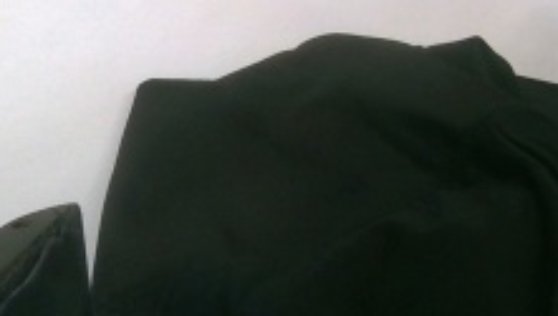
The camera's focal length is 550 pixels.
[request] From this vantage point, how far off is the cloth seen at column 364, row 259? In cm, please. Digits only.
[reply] 18.1
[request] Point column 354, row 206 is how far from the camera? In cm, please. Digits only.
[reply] 19.6
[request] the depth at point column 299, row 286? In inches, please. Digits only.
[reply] 6.8
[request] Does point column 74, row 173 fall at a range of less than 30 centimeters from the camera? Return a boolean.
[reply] true
